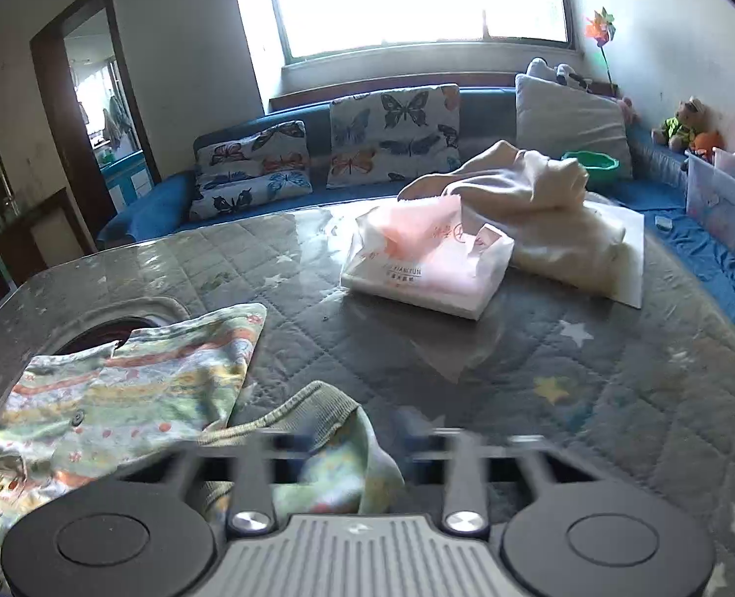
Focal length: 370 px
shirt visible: True
